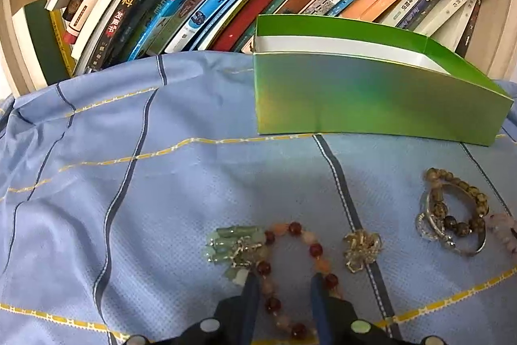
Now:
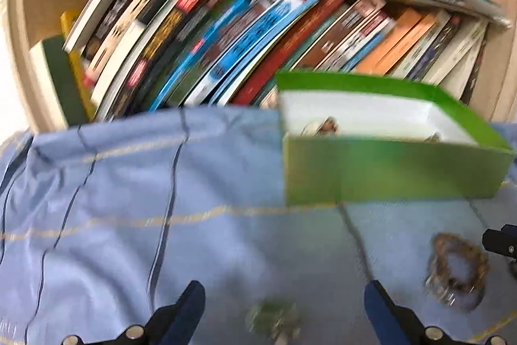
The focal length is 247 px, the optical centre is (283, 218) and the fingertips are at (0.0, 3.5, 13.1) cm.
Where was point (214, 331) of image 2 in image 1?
[168, 263]
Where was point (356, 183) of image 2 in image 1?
[337, 114]
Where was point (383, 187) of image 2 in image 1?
[368, 121]
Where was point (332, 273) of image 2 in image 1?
[308, 201]
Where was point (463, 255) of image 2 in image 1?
[459, 194]
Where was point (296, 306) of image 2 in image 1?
[262, 234]
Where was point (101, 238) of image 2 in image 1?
[70, 182]
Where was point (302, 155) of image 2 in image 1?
[275, 72]
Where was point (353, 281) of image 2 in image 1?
[332, 211]
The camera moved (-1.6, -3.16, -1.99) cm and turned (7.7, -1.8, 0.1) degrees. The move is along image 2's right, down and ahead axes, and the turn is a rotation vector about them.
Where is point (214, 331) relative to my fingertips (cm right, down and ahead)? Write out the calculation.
Match in image 1: (168, 263)
Lens distortion: large, but it has little effect on this depth
Without the rotation = (168, 263) rotated by (-7.7, 1.8, -0.1) degrees = (174, 298)
Disparity in x = 174 - 214 = -40 px
Pixels from centre = 174 - 283 = -109 px
Depth = (focal length * move right - pixels from centre * move ahead) / disparity = (247 * (-1.6) - (-109) * (-1.99)) / (-40) = (-395.2 - 216.91) / (-40) = -612.11 / (-40) = 15.3 cm
Right of the camera: about -4.8 cm
Down from the camera: about 7.9 cm
Offset = (right, down, depth) - fingertips = (-4.8, 7.9, 15.3) - (0.0, 3.5, 13.1) = (-4.8, 4.4, 2.2) cm
If I closed now, would that point be between the fingertips? no
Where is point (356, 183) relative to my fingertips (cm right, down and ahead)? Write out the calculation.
Match in image 1: (337, 114)
Lens distortion: too large to triangulate
Estimated depth: about 20.8 cm
Right of the camera: about 6.3 cm
Down from the camera: about -3.0 cm
Offset = (right, down, depth) - fingertips = (6.3, -3.0, 20.8) - (0.0, 3.5, 13.1) = (6.3, -6.5, 7.7) cm
If I closed now, would that point be between the fingertips? no
